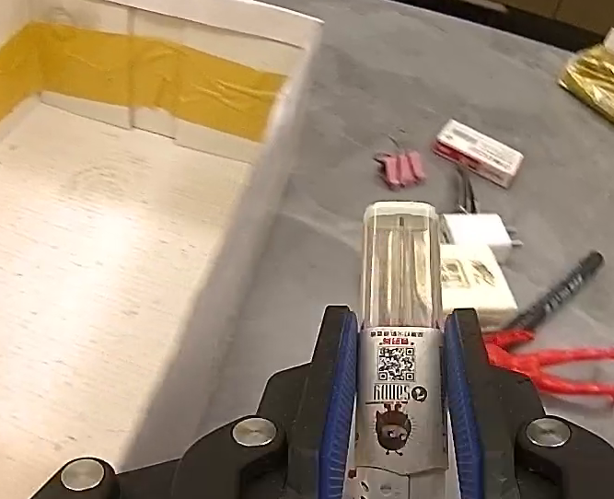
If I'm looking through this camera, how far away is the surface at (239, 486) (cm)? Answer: 7.6
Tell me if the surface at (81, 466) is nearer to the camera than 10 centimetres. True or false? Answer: true
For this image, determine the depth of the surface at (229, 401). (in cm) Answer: 28.1
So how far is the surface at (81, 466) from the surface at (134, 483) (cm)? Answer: 0.9
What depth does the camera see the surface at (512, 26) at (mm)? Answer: 1579
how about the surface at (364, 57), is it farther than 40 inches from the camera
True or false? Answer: false
